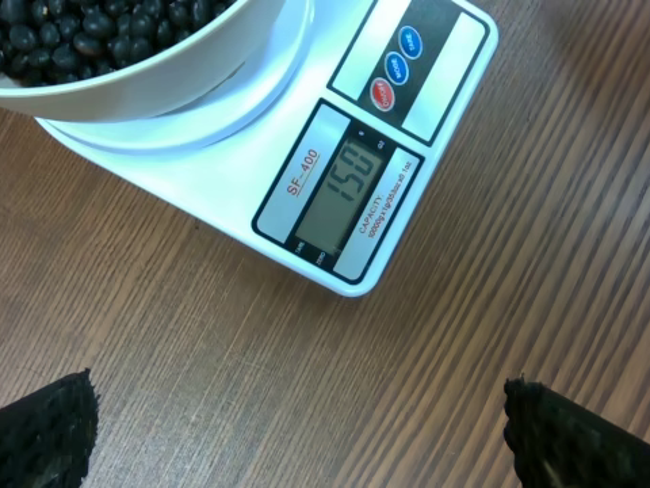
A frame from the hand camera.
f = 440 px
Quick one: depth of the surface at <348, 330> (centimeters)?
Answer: approx. 21.5 centimeters
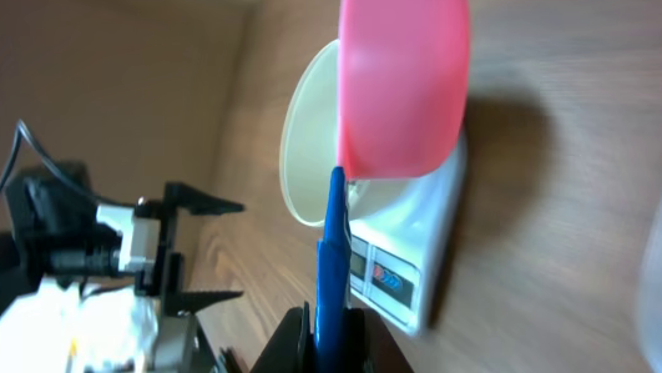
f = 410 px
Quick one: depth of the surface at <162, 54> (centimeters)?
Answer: approx. 97.1 centimeters
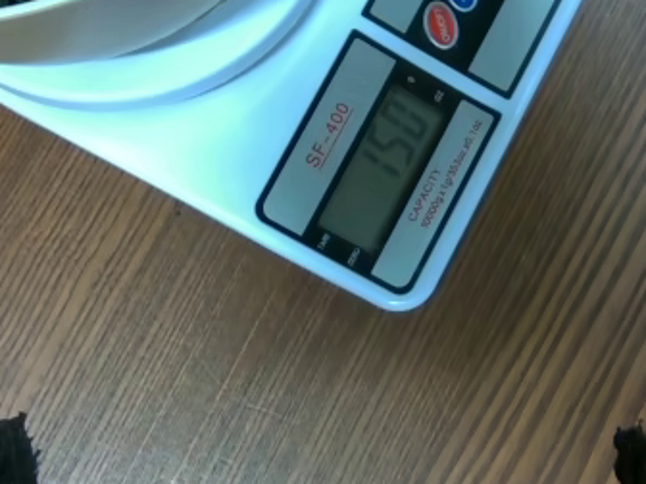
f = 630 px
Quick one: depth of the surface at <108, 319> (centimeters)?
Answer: approx. 21.7 centimeters
